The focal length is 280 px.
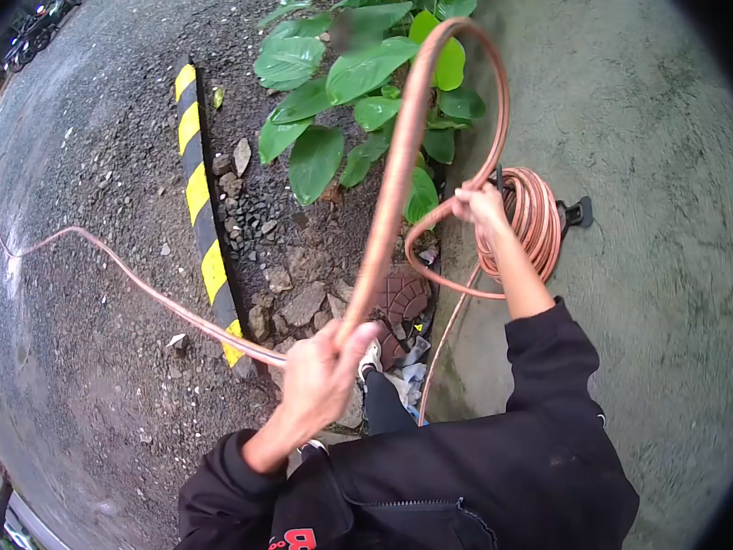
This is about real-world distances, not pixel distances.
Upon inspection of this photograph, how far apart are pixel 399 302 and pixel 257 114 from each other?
46.11 inches

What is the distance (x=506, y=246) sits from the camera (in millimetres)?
348

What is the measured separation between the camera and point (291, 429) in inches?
8.49

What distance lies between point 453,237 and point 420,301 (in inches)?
11.89

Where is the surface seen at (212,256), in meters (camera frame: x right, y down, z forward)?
(-0.665, -0.087, 1.095)

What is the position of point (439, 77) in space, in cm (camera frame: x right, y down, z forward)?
(21.5, -55.7, 63.2)

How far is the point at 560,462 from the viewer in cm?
14.1

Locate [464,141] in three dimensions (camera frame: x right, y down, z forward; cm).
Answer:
(43.4, -58.3, 108.4)

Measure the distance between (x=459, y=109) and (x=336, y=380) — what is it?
83.9cm

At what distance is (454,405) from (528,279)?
0.70 m

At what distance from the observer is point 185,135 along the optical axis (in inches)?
41.37

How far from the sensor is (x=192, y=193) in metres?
1.05

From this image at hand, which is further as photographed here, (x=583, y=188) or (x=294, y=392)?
(x=583, y=188)

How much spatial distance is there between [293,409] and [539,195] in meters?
0.54

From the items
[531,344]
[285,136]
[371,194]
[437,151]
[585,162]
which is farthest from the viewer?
[371,194]

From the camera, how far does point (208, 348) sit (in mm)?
1184

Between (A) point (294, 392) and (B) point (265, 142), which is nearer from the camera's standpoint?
(A) point (294, 392)

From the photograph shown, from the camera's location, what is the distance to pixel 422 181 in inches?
31.24

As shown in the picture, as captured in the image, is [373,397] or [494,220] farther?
[373,397]

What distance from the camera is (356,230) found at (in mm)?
1236

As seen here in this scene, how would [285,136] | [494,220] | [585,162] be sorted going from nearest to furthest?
1. [494,220]
2. [585,162]
3. [285,136]

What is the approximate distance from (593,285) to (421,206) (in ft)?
1.75

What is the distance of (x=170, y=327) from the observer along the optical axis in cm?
118.6
